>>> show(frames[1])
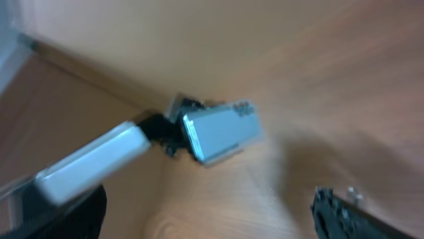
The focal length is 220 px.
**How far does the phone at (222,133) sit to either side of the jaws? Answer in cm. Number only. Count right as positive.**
1.8

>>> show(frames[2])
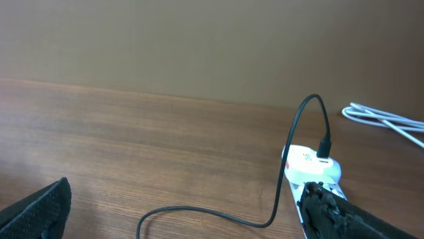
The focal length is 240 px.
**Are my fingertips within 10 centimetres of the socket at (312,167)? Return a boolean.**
False

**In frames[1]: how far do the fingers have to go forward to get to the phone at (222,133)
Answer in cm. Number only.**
22.9

